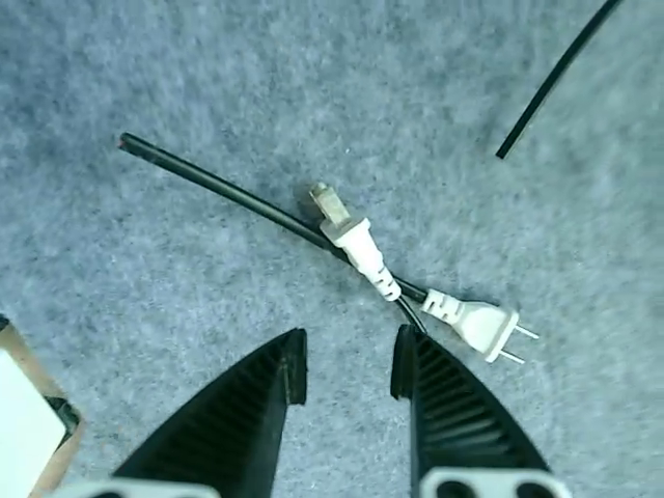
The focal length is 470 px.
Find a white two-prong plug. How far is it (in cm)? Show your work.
Pixel: (485, 326)
Endpoints: (464, 341), (493, 305)
Span in the image = √((493 - 464)² + (341 - 305)²) = 46 px
Physical span ≈ 2.0 cm
Depth = focal length · physical span / span in the image = 470 · 2.0 / 46 = 20.4 cm
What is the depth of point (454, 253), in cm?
19.9
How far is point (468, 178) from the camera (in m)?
0.187
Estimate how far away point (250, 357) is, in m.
0.111
